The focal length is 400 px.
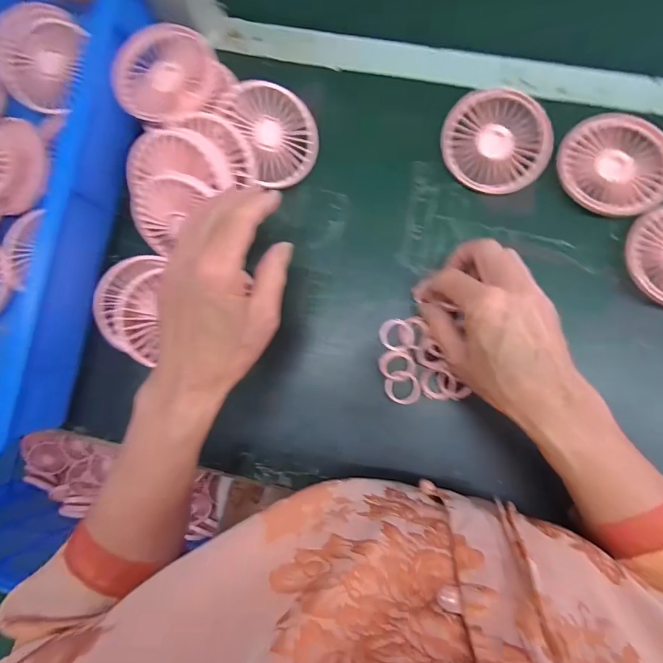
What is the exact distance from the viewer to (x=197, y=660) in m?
0.169

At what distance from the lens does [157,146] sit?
12.54 inches

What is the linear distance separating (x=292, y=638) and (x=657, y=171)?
0.428 metres

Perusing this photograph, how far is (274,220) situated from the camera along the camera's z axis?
36.2 centimetres

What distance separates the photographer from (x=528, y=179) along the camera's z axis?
1.145 feet

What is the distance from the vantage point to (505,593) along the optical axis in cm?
18.9

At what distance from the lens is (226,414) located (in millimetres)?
355

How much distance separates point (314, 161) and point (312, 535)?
0.312 metres

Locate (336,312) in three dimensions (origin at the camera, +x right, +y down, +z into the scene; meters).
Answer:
(0.005, -0.018, 0.365)

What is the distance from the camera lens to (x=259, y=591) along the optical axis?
193 millimetres

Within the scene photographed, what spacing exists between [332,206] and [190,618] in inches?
12.51

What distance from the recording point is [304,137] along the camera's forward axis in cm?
36.4

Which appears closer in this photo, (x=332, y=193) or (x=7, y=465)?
(x=332, y=193)

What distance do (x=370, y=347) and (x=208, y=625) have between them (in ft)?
0.782

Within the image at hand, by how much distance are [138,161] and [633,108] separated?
1.433 feet

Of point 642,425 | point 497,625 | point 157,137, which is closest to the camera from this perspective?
point 497,625

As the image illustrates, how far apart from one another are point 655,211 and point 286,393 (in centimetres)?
35.7

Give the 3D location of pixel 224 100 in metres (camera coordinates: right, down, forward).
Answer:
(-0.091, -0.198, 0.338)

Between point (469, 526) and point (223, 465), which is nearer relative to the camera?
point (469, 526)

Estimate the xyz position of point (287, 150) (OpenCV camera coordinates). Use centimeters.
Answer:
(-4.0, -16.4, 35.7)

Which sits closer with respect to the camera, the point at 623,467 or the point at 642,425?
the point at 623,467

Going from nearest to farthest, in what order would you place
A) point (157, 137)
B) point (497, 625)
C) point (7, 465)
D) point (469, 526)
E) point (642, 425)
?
1. point (497, 625)
2. point (469, 526)
3. point (157, 137)
4. point (642, 425)
5. point (7, 465)

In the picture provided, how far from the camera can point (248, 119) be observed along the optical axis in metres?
0.341
